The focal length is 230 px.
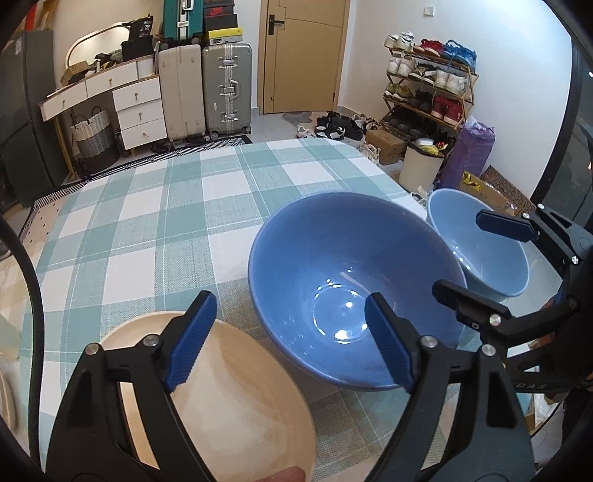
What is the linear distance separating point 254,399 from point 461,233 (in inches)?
15.87

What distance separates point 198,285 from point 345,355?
0.203 meters

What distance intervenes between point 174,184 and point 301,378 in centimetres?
44.0

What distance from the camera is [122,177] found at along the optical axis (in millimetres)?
453

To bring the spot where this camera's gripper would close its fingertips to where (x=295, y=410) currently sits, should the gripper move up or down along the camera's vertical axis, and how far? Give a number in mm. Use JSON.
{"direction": "down", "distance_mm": 120}

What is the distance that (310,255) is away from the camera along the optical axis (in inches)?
10.14

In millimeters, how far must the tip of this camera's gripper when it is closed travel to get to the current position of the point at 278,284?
82

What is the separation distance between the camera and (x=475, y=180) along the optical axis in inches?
42.27

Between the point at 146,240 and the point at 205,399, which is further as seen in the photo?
the point at 146,240

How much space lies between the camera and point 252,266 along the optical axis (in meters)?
0.174

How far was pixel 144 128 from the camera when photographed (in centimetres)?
156.6

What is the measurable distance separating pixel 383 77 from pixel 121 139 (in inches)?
117.02

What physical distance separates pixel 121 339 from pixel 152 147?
2.207 m

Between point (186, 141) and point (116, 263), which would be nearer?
point (116, 263)

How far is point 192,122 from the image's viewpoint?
177.0 cm

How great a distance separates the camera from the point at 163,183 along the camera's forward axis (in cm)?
44.0

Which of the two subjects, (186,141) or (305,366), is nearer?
(305,366)

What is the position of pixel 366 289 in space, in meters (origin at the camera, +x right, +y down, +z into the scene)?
(0.093, 0.069, 0.264)

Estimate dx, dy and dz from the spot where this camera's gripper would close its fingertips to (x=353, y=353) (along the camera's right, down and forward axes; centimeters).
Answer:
(6.3, 8.6, 7.0)

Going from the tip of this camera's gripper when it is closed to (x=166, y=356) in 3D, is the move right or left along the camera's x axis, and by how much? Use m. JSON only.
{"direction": "left", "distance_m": 0.049}

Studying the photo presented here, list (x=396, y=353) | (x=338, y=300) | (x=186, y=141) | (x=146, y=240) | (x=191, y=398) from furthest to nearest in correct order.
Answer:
1. (x=186, y=141)
2. (x=146, y=240)
3. (x=338, y=300)
4. (x=191, y=398)
5. (x=396, y=353)

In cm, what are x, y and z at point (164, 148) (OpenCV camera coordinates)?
(-120.4, -81.0, 180.9)

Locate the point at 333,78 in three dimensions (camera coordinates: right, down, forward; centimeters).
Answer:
(61.0, -224.8, 270.1)

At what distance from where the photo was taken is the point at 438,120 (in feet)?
4.726

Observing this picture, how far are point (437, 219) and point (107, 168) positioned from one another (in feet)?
8.095

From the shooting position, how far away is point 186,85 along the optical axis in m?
1.491

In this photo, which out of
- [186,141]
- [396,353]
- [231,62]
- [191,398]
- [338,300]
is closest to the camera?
[396,353]
